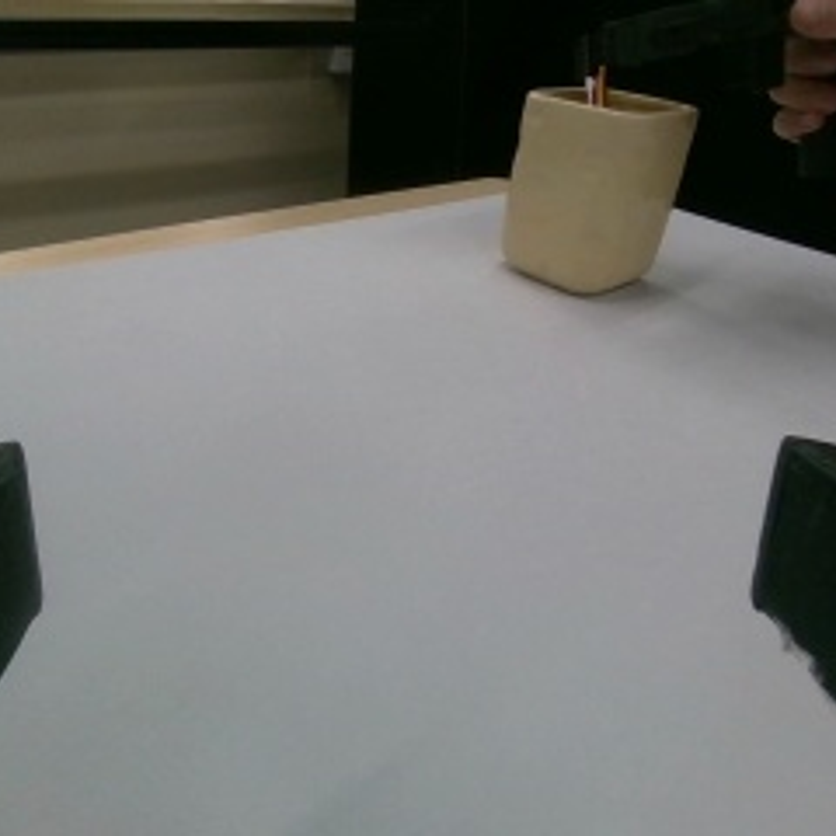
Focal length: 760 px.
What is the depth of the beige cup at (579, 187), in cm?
46.1
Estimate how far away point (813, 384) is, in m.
0.394
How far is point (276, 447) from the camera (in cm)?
31.2
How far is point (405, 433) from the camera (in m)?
0.327
